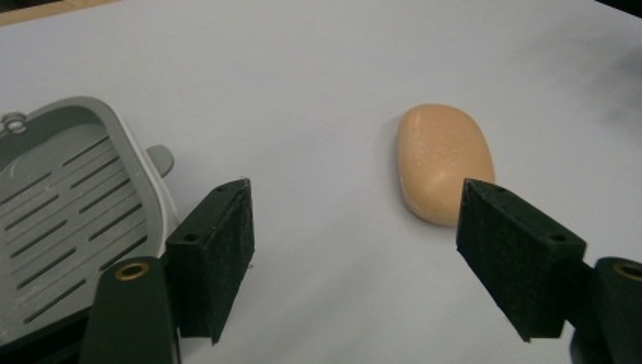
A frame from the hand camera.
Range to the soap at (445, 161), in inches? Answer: approximately 7 inches
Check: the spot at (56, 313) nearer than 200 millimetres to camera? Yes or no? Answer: yes
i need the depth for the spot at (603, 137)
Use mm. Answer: approximately 243 millimetres
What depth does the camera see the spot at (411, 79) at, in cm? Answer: approximately 27 centimetres
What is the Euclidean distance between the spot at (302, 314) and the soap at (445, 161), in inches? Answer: approximately 5 inches
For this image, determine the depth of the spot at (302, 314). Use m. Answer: approximately 0.16 metres
